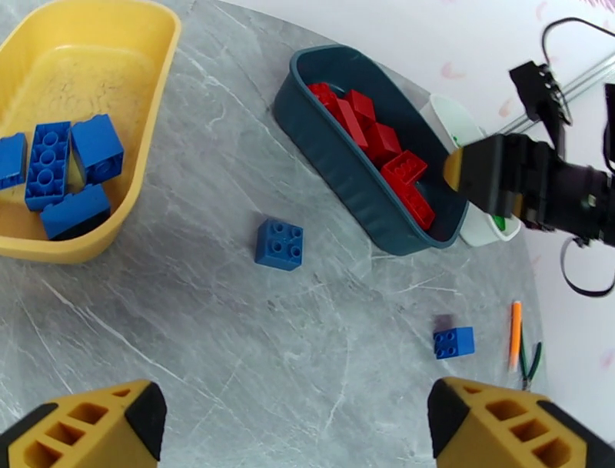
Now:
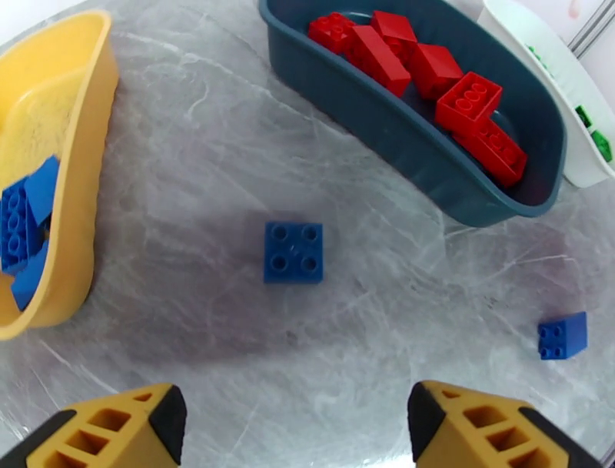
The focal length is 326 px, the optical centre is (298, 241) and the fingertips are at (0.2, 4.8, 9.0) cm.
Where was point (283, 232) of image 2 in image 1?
[281, 227]
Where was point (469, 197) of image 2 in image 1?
[395, 231]
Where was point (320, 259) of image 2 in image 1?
[301, 251]
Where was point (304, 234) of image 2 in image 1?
[293, 231]
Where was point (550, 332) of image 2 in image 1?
[444, 337]
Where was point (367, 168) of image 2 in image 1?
[326, 201]
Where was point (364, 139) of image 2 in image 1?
[328, 181]
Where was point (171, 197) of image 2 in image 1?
[192, 184]
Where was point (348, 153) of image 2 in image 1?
[315, 188]
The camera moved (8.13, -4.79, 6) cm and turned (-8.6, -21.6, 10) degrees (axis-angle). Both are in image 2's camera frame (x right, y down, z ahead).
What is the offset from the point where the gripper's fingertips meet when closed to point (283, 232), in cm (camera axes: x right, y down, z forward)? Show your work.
In image 1: (281, 227)
Lens distortion: small
Without the rotation = (281, 227) rotated by (8.6, 21.6, -10) degrees = (401, 167)
Shift in x = 401 - 283 = 118 px
Pixels from centre = 401 - 298 = 103 px
Depth = (focal length * move right - pixels from centre * move ahead) / shift = (326 * 8.13 - 103 * 6) / 118 = (2650.38 - 618) / 118 = 2032.38 / 118 = 17.2 cm
Right of the camera = (x - centre x) * depth / focal length = (283 - 298) * 17.2 / 326 = -0.8 cm
Down from the camera = (y - centre y) * depth / focal length = (232 - 241) * 17.2 / 326 = -0.5 cm
Offset = (right, down, depth) - fingertips = (-0.8, -0.5, 17.2) - (0.2, 4.8, 9.0) = (-1.0, -5.3, 8.2) cm
Would the fingertips close on that exact spot? no
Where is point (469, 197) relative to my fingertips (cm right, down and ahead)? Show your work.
In image 1: (395, 231)
Lens distortion: too large to triangulate
Estimated depth: about 16.9 cm
Right of the camera: about 10.1 cm
Down from the camera: about -2.6 cm
Offset = (right, down, depth) - fingertips = (10.1, -2.6, 16.9) - (0.2, 4.8, 9.0) = (9.9, -7.4, 7.9) cm
Would the fingertips close on that exact spot? no
